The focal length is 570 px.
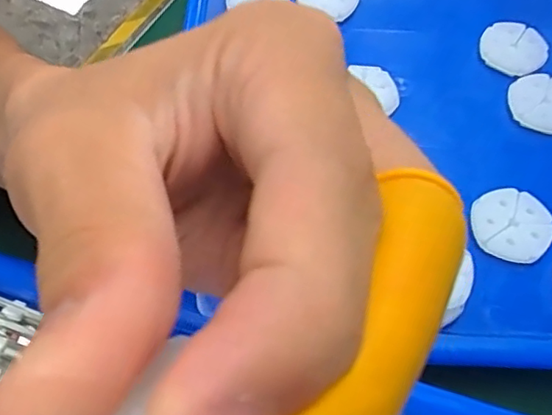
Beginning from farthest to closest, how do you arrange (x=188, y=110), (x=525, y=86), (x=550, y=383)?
(x=525, y=86) > (x=550, y=383) > (x=188, y=110)

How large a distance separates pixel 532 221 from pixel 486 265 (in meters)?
0.031

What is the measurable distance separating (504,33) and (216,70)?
287 mm

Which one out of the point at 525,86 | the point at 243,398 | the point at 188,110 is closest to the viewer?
the point at 243,398

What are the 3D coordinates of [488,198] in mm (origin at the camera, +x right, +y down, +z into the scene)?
(103, -4, 277)

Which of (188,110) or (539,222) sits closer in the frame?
(188,110)

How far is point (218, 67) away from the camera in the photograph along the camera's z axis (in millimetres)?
104

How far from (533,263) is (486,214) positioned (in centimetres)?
3.1

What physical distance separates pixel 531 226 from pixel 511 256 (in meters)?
0.018

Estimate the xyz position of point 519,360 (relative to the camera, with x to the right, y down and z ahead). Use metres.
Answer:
(0.096, 0.061, 0.225)

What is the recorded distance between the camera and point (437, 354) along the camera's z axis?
0.227 m

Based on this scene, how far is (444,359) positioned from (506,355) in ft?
0.080

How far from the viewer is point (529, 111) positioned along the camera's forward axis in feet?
1.005

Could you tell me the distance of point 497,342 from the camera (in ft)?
0.748

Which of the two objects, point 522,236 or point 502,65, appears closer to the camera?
point 522,236

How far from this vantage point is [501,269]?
0.272 m

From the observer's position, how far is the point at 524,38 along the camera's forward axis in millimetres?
333

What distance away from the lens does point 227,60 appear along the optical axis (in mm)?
103

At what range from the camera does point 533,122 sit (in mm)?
307

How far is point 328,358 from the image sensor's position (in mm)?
61

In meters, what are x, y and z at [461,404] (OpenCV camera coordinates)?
(0.067, 0.072, 0.207)

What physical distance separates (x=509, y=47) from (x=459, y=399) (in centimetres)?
21.8
